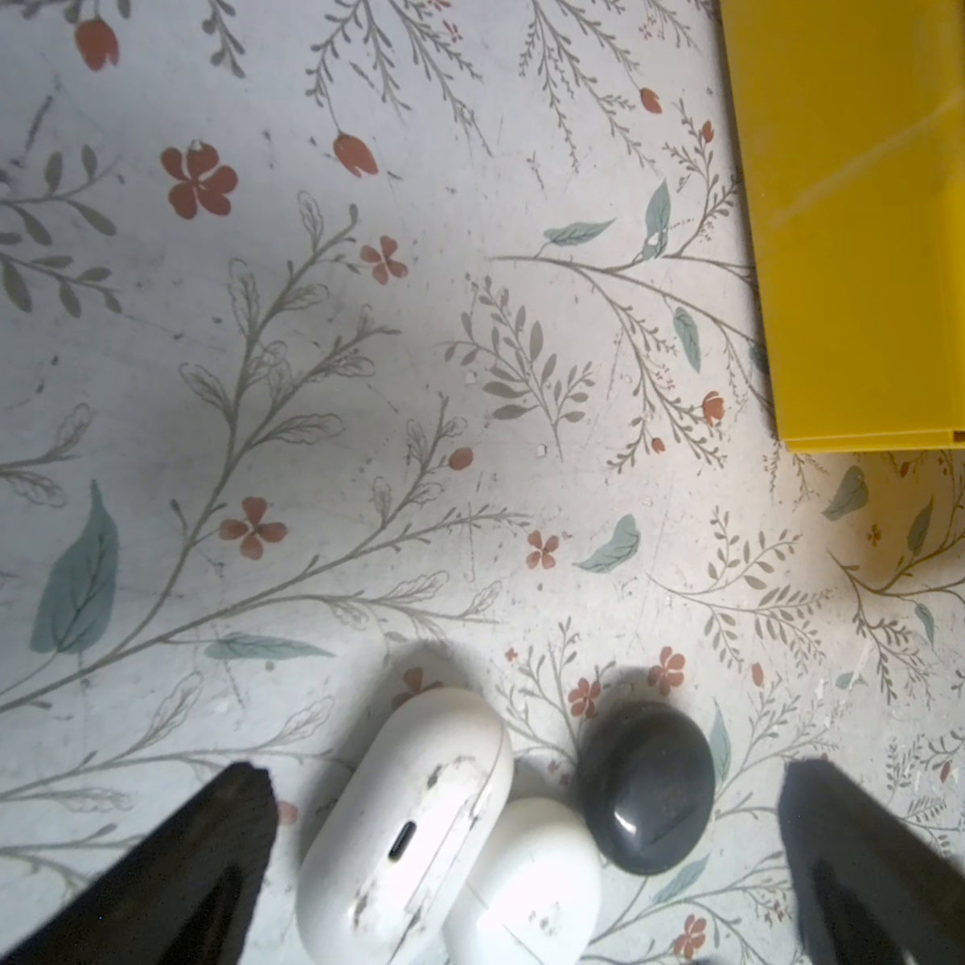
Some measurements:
**whats the distance to the smaller white case located at (524, 913) from the gripper fingers
Tell me briefly.**
8.0cm away.

